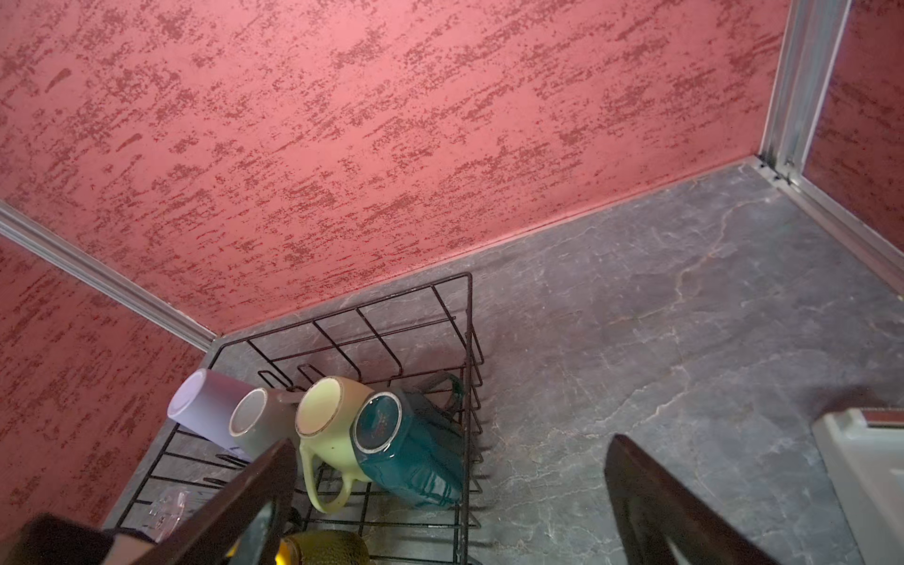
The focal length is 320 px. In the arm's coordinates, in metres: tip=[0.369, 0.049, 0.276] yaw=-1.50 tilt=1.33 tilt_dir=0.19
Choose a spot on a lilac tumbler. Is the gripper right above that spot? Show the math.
Lilac tumbler: pixel (205, 406)
Spot straight below the gripper: below the picture
Error right in the picture: about -0.386 m
Error up in the picture: about 0.150 m
Picture right, in the arm's axes = (cos(yaw), sin(yaw)) = (cos(-1.50), sin(-1.50)) = (0.071, -0.997)
Picture up, in the arm's axes = (-sin(yaw), cos(yaw)) = (0.997, 0.071)
Move = error right * picture right + error up * picture up = -0.386 * (0.071, -0.997) + 0.150 * (0.997, 0.071) = (0.122, 0.395) m
Goal = tip + move = (0.369, 0.049) + (0.122, 0.395) = (0.491, 0.444) m
Length of the move = sqrt(0.122^2 + 0.395^2) = 0.413 m
Lined up (within 0.02 m)? 0.413 >= 0.02, so no
